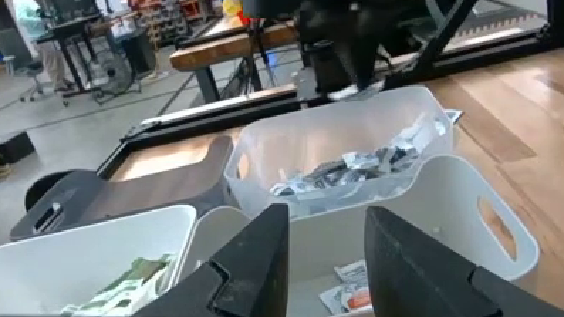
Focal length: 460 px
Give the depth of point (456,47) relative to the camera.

821 mm

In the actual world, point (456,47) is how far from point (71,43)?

4337 mm

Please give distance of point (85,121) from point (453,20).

3913 mm

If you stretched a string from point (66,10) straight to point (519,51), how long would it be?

4462 mm

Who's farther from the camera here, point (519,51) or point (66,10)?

point (66,10)

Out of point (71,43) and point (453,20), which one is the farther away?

point (71,43)

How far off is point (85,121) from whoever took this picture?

4099 mm

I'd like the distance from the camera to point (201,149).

772 mm

